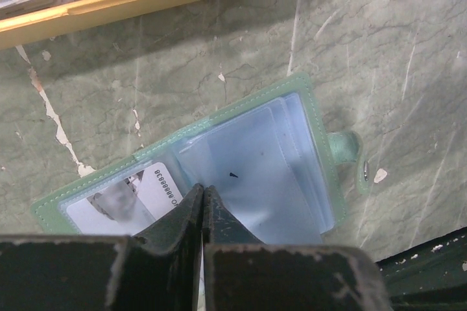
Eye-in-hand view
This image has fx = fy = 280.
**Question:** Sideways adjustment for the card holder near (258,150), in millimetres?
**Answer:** 29mm to the right.

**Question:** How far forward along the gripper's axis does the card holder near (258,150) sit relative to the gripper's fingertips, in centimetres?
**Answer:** Approximately 2.1cm.

